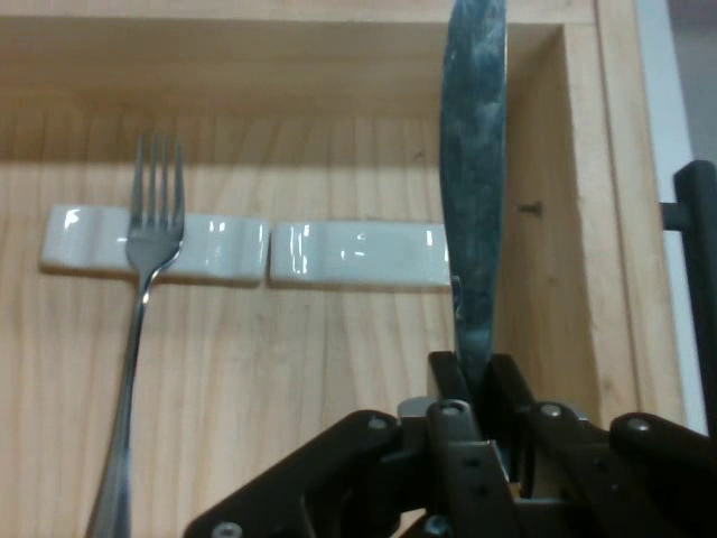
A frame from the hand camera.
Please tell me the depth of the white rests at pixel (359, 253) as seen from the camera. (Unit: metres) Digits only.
0.35
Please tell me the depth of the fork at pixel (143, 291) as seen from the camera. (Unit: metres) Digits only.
0.34
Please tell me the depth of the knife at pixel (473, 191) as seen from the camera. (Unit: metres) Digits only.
0.17
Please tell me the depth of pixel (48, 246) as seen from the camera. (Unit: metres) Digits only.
0.35
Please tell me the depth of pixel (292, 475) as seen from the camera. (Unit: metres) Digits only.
0.12
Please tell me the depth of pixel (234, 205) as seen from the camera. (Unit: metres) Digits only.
0.36
